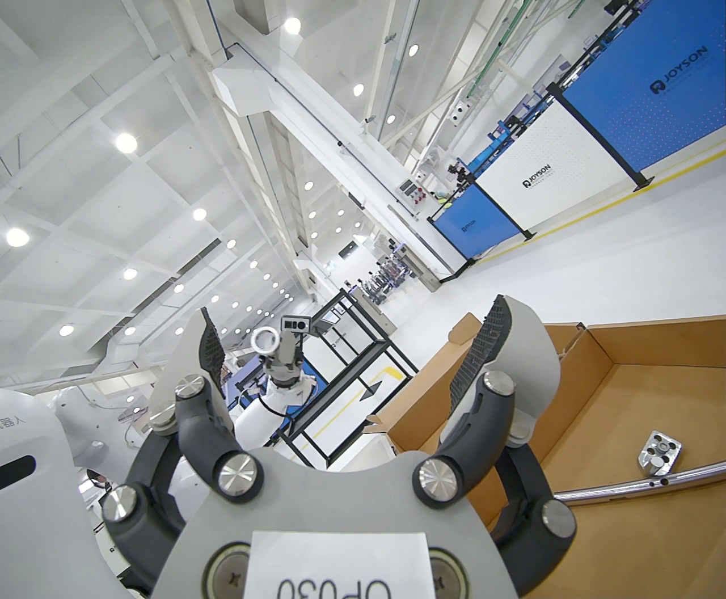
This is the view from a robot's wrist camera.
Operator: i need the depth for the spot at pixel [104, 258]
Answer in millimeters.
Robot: 3382
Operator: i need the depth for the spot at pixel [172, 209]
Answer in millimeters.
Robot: 3606
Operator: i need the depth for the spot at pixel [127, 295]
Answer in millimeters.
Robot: 4082
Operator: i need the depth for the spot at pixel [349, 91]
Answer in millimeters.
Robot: 3770
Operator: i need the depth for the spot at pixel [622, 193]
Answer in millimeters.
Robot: 1955
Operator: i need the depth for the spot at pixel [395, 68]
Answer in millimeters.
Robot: 3880
